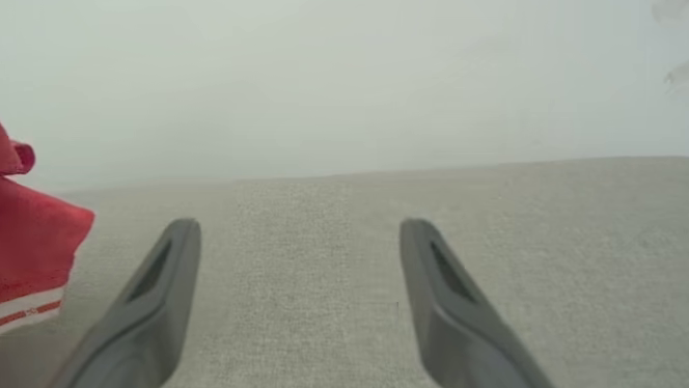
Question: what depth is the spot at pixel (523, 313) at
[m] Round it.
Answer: Around 0.30 metres

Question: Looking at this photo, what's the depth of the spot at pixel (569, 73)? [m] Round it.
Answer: Around 0.59 metres

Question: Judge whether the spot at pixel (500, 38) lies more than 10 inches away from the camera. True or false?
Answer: True

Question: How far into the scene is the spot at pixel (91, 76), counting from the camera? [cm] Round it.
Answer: Around 59 centimetres

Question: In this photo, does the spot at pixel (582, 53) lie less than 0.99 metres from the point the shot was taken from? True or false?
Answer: True

